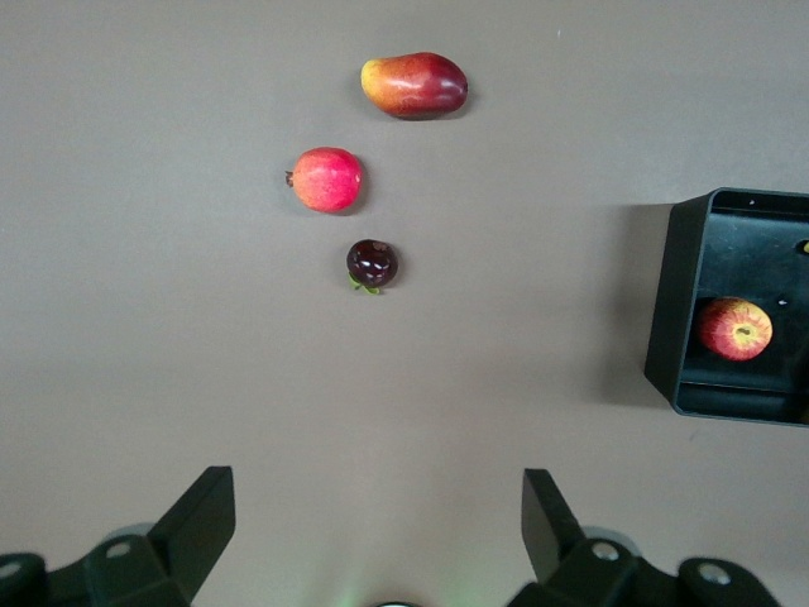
1. Was the camera aimed too far right to have the box located at column 735, row 240 centred?
No
2. With 12 o'clock as straight ahead, which is closer to the direction of the apple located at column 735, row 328 for a viewer at the camera looking where it looks: 9 o'clock or 3 o'clock?
3 o'clock
3. Would pushing the apple to the right, as seen from the camera, move it toward the small dark round fruit located at column 372, row 262?
No
